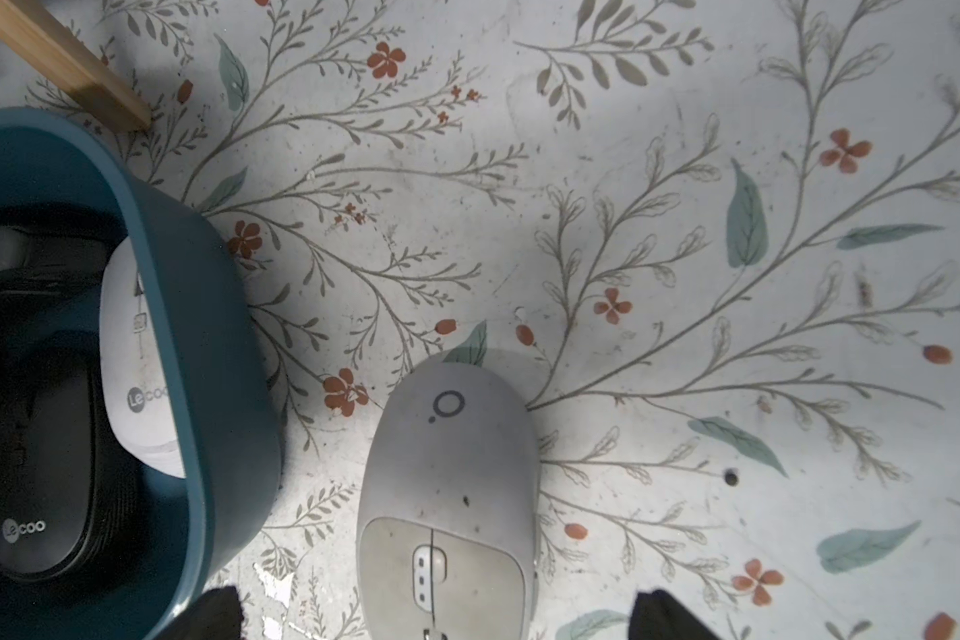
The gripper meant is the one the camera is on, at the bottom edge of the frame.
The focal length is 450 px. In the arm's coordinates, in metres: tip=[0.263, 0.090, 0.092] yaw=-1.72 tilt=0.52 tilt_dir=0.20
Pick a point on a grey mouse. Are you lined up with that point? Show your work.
Grey mouse: pixel (446, 518)
Spot straight below the gripper: (472, 535)
Error right in the picture ≈ -0.009 m
Error up in the picture ≈ 0.005 m
Picture right, in the arm's axes = (cos(yaw), sin(yaw)) = (cos(-1.72), sin(-1.72)) = (-0.149, -0.989)
Picture up, in the arm's axes = (-sin(yaw), cos(yaw)) = (0.989, -0.149)
Move = error right × picture right + error up × picture up = -0.009 × (-0.149, -0.989) + 0.005 × (0.989, -0.149) = (0.006, 0.008) m
Target = tip + move = (0.263, 0.090) + (0.006, 0.008) = (0.269, 0.098) m
Length of the move = √(0.006² + 0.008²) = 0.010 m
Lined up (within 0.02 m)? 0.010 < 0.02, so yes
